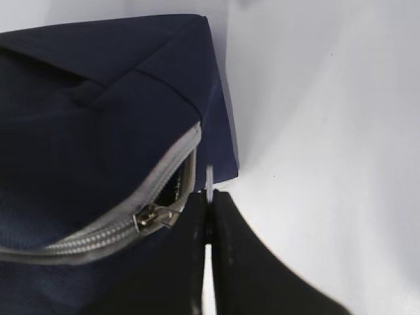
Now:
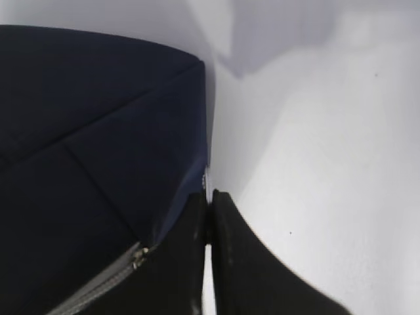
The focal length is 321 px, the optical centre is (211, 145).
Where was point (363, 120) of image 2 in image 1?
[333, 84]
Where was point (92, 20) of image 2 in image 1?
[126, 15]
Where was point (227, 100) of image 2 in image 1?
[234, 75]
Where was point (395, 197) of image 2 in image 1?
[356, 140]
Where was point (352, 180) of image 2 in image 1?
[326, 130]
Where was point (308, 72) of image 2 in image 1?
[295, 51]
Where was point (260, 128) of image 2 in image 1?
[259, 96]
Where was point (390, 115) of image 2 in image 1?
[351, 80]
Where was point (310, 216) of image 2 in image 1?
[296, 162]
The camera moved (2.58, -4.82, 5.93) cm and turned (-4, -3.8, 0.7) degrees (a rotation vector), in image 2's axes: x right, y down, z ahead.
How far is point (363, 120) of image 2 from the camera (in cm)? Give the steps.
Match in image 1: (333, 84)
Lens distortion: small
Corrected for the turn = (333, 84) rotated by (4, 3.8, -0.7) degrees = (359, 57)
Disparity in y = 57 - 120 = -63 px
Pixels from centre = 57 - 145 = -88 px
Depth = (focal length * move down - pixels from centre * move ahead) / disparity = (321 * (-4.82) - (-88) * 5.93) / (-63) = (-1547.22 - (-521.84)) / (-63) = -1025.38 / (-63) = 16.3 cm
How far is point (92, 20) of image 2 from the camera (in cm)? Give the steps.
Match in image 1: (126, 15)
Lens distortion: small
Corrected for the turn = (126, 15) rotated by (4, 3.8, -0.7) degrees = (144, -9)
Disparity in x = 144 - 92 = 52 px
Pixels from centre = 144 - 211 = -67 px
Depth = (focal length * move right - pixels from centre * move ahead) / disparity = (321 * 2.58 - (-67) * 5.93) / 52 = (828.18 - (-397.31)) / 52 = 1225.49 / 52 = 23.6 cm
